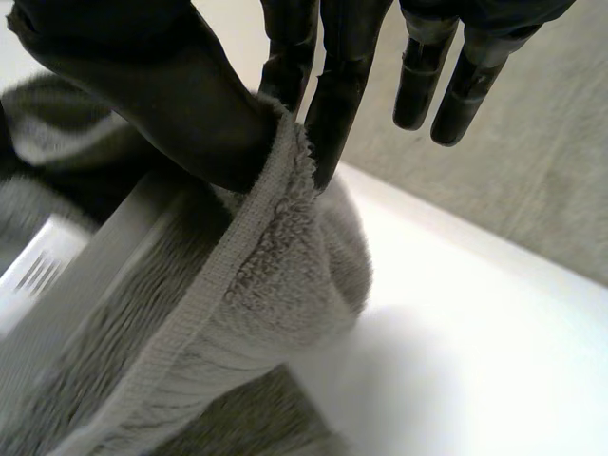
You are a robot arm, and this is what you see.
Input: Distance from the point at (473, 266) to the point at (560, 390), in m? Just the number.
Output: 0.172
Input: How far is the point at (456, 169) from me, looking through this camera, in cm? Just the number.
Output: 64.6
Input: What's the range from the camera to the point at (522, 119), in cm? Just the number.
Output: 57.0
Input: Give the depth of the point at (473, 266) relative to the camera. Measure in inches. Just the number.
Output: 19.4
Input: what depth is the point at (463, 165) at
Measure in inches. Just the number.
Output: 25.1
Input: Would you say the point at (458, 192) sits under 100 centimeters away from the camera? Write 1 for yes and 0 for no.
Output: 1
